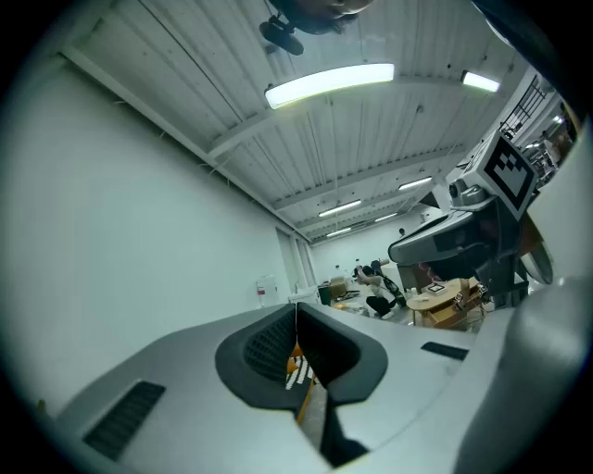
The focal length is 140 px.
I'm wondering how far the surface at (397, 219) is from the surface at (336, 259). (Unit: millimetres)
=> About 2858 millimetres, straight-line.
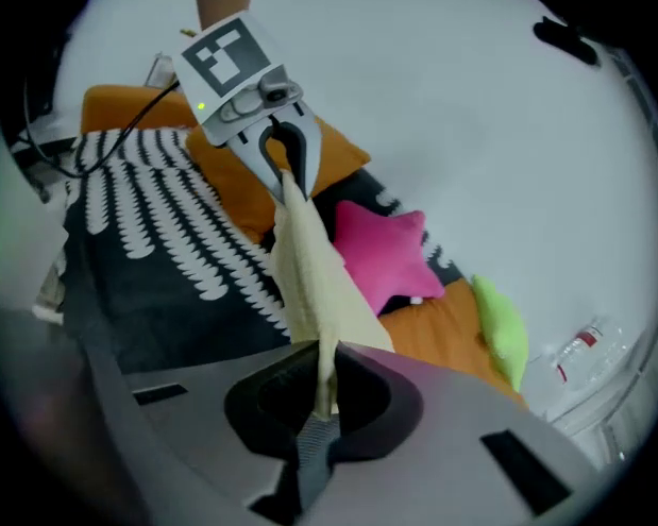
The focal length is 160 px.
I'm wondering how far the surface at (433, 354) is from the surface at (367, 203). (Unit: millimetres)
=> About 415 millimetres, straight-line.
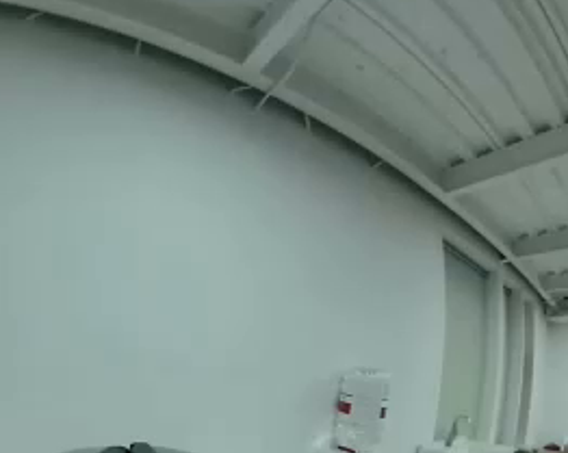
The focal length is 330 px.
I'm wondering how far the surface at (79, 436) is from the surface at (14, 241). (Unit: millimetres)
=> About 922 millimetres, straight-line.
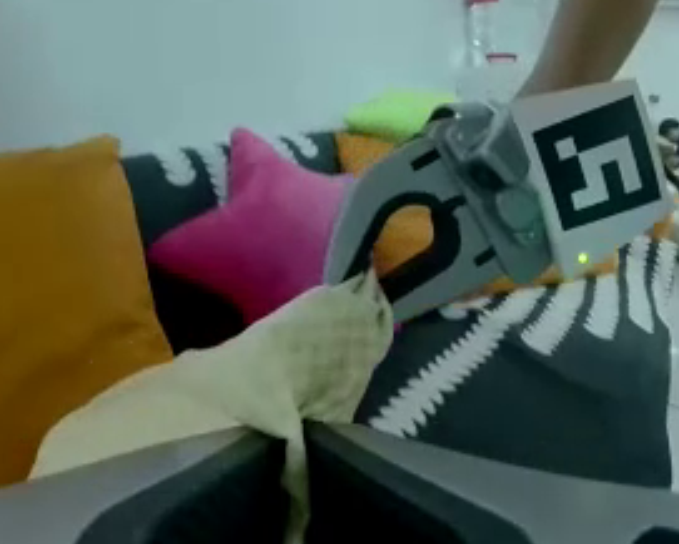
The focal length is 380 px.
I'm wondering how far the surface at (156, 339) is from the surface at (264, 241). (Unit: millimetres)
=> About 179 millimetres, straight-line.
